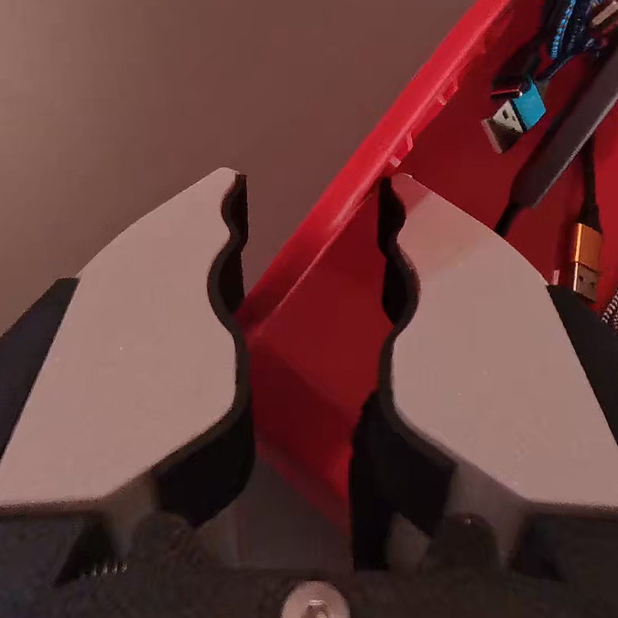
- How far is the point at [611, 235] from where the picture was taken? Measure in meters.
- 0.247 metres or so.
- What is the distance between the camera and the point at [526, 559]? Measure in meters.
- It's roughly 0.068 metres from the lens.
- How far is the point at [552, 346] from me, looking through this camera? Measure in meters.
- I'd estimate 0.084 metres.
